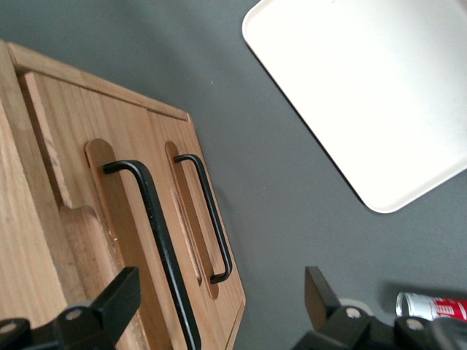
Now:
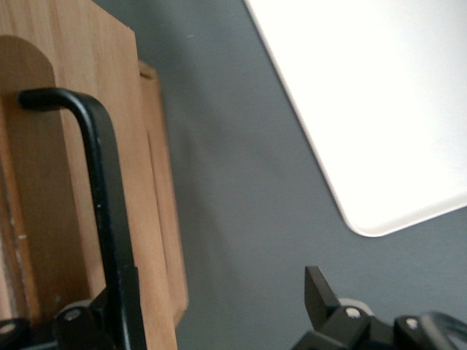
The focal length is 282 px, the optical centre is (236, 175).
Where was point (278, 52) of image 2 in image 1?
[283, 81]
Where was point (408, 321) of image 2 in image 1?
on the gripper
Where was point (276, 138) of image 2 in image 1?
[294, 148]
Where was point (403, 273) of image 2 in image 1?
[422, 238]
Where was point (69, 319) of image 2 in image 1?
on the gripper
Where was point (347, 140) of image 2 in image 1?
[352, 138]
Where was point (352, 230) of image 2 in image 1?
[372, 210]
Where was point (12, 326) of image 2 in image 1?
on the gripper
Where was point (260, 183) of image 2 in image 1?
[288, 186]
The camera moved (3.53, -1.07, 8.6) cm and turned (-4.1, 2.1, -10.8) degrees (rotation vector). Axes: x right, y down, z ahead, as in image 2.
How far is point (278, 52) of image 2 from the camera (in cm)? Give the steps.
In image 1: (283, 81)
Lens distortion: small
With the camera's turn undone = (283, 81) rotated by (4.1, -2.1, 10.8) degrees = (293, 69)
Parallax in y = 69 − 52 = 17 px
Pixels from centre = 69 − 175 = -106 px
Depth = (focal length × move down − pixels from centre × move ahead) ÷ parallax = (282 × (-1.07) − (-106) × 8.6) ÷ 17 = (-301.74 − (-911.6)) ÷ 17 = 609.86 ÷ 17 = 35.9 cm
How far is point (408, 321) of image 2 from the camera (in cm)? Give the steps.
In image 1: it moves with the camera, so can't triangulate
Estimated depth ≈ 9.0 cm
